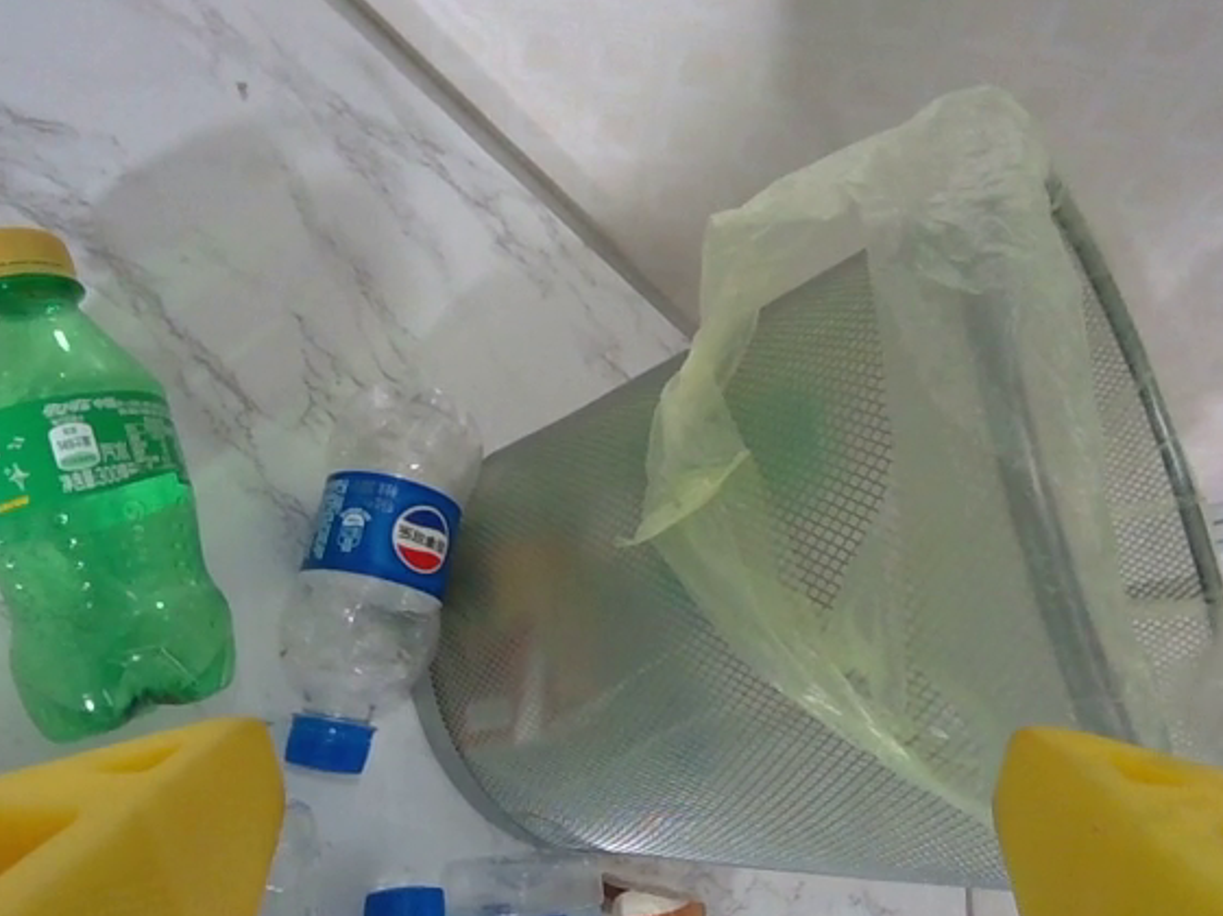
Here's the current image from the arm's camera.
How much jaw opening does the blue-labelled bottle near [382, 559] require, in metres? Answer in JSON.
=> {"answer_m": 0.054}
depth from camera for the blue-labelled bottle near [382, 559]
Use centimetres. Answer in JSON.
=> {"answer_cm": 32.7}
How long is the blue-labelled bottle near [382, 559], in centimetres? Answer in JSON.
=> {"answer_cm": 15.6}
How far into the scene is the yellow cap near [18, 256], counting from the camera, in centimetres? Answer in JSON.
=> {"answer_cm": 26.6}
